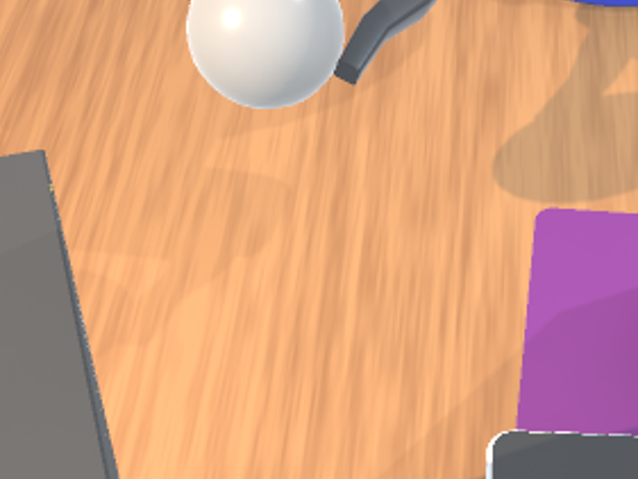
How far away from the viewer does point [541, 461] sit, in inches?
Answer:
21.9 in
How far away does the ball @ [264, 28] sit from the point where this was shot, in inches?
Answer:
21.5 in
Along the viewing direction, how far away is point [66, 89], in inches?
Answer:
29.9 in
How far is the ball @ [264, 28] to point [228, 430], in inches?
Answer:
6.0 in
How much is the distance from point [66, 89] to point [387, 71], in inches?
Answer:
6.0 in
